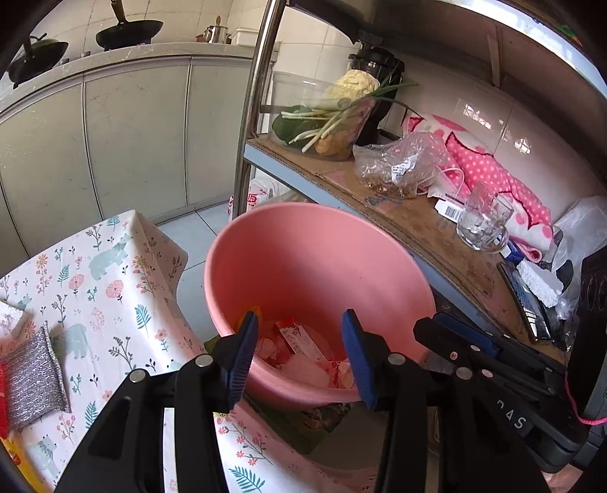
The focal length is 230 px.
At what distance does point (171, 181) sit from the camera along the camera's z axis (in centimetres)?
82.8

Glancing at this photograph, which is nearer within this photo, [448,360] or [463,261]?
[448,360]

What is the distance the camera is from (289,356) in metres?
0.344

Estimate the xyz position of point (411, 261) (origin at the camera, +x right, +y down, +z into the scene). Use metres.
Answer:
(0.127, 0.004, 0.252)

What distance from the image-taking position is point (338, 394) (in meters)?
0.129

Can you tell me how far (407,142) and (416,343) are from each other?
29.4cm

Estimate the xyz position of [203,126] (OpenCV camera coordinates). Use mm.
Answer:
(-396, -528, 768)

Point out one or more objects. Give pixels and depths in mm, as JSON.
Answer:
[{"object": "pink plastic bin", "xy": [311, 258], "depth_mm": 326}, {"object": "floral-clothed table", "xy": [106, 289], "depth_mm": 174}, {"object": "pink dotted cloth", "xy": [489, 171], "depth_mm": 365}]

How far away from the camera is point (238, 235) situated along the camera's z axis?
0.756 ft

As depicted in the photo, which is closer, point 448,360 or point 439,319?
point 448,360

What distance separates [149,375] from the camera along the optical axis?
0.065 metres

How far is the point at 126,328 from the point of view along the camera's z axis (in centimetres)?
15.7

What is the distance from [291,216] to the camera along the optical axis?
11.04 inches

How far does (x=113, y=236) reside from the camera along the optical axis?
0.216 m

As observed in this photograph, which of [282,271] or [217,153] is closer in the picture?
[282,271]

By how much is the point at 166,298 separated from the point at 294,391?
0.500 ft

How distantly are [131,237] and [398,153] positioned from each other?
1.279 ft

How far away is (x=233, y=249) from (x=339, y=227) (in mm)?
140
